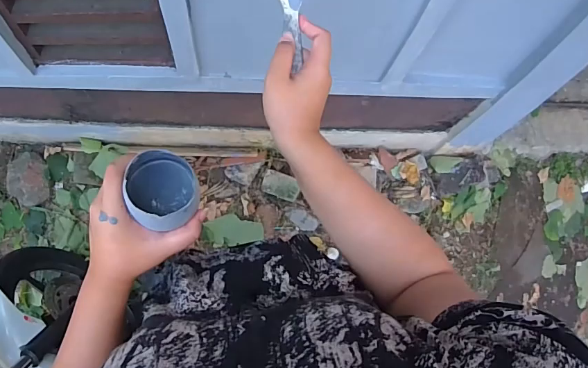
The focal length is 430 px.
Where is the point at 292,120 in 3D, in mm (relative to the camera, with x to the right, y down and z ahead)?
(-1, -67, 449)

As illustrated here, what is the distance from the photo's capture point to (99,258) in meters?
0.410

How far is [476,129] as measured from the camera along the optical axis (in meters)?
1.287

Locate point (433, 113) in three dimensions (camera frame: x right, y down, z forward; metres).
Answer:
(0.433, -0.200, 1.254)

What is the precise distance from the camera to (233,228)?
1.433 metres

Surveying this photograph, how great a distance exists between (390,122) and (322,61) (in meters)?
0.905

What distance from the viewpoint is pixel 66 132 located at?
50.83 inches

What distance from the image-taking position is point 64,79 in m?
0.923

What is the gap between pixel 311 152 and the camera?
0.458 meters

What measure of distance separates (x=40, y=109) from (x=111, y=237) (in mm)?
977

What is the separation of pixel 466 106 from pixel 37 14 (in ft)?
3.823

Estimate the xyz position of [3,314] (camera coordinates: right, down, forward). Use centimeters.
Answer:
(-68.5, 36.6, 84.3)

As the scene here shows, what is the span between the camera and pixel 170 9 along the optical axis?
67.2 centimetres

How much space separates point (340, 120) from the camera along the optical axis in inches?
51.44

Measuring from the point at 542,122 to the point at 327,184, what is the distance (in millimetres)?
1663

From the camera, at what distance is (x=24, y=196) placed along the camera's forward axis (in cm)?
135.3
